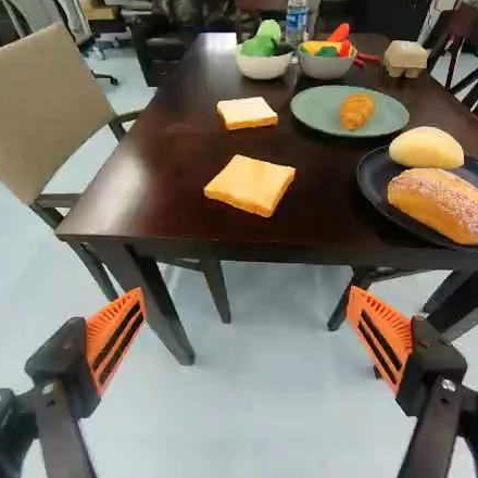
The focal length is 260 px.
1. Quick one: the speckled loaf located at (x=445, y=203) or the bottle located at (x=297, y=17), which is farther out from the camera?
the bottle
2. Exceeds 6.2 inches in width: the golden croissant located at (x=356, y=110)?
no
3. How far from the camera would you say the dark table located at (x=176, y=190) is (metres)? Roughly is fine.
It's roughly 0.42 metres from the lens.
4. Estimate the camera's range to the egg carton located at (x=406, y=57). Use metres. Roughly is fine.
Maybe 0.71 metres.
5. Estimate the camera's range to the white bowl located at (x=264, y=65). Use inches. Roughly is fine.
About 27 inches from the camera.
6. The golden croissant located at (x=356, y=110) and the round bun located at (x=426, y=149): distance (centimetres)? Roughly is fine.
Roughly 18 centimetres in a straight line.
